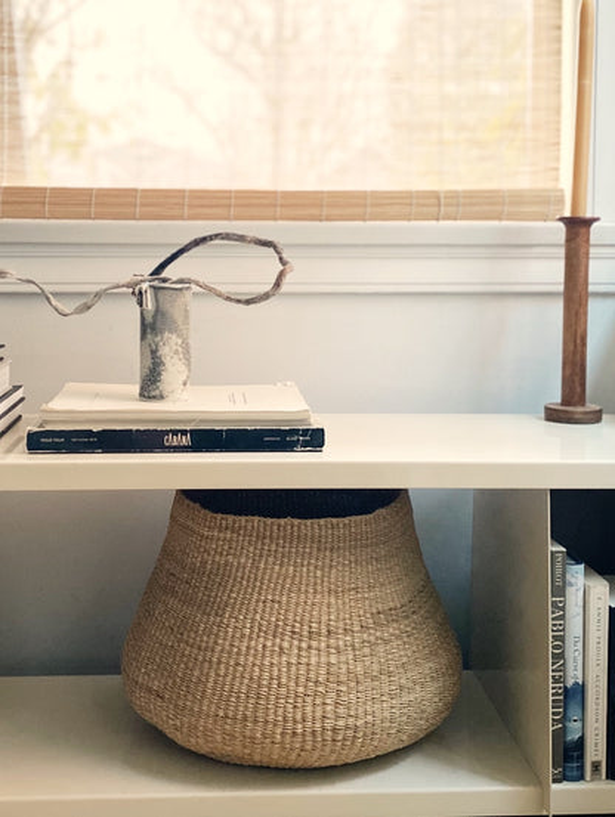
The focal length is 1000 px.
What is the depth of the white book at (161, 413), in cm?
96.1
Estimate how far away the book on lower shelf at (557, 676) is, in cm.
96.7
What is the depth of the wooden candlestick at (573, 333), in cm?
117.3
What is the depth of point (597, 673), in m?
0.978
